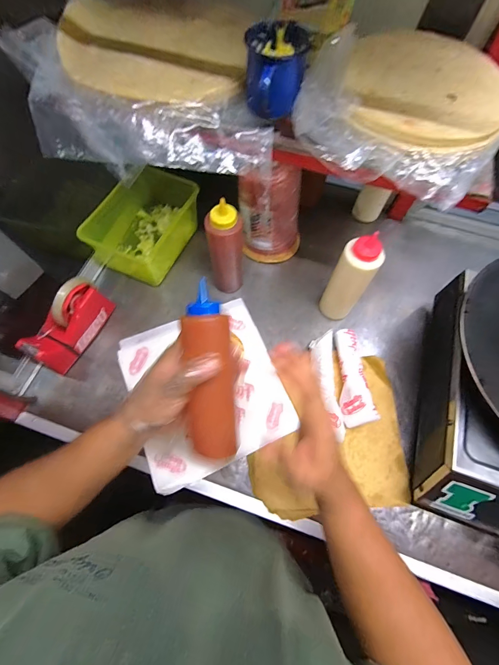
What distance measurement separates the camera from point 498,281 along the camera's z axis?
0.448m

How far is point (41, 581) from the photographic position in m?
0.220

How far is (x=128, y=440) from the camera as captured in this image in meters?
0.334

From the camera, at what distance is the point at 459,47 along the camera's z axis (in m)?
0.407

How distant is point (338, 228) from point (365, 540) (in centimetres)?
63.6

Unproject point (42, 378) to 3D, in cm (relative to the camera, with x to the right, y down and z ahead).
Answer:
(-37.4, 8.3, 53.8)

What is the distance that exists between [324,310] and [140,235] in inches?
17.11

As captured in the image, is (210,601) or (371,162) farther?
(371,162)

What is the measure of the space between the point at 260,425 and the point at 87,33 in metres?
0.611

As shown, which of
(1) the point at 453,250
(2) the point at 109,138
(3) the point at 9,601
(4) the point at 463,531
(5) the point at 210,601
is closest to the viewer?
(3) the point at 9,601

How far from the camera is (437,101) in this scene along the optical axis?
35.9cm

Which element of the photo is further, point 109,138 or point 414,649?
point 109,138

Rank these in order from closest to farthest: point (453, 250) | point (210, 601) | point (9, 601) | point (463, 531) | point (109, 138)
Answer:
point (9, 601)
point (210, 601)
point (109, 138)
point (463, 531)
point (453, 250)

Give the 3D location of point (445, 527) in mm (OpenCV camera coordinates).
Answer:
(306, 306, 466)

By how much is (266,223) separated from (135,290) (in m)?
0.296

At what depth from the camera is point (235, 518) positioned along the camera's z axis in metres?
0.446

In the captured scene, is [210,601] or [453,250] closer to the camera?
[210,601]

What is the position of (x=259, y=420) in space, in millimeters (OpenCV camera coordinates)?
(17, 150, 512)

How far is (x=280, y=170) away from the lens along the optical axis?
48.0 cm

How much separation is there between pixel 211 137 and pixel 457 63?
13.21 inches

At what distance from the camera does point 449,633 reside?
311 mm

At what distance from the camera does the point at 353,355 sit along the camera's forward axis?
0.537 meters

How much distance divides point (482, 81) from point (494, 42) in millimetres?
100
